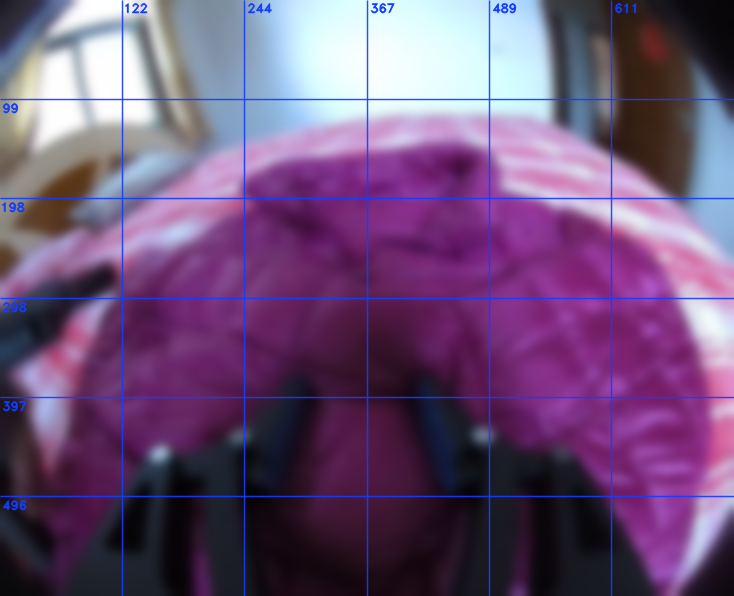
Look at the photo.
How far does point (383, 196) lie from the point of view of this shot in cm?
25.7 cm
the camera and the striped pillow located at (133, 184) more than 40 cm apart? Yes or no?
yes
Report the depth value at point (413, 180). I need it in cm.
25.4 cm
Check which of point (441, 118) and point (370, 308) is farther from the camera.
point (441, 118)
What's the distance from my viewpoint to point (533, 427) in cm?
9.4 cm
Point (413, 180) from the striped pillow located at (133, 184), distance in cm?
117.2 cm
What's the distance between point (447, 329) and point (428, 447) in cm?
5.7 cm
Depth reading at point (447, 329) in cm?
13.0 cm
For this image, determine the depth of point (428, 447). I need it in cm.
9.9 cm
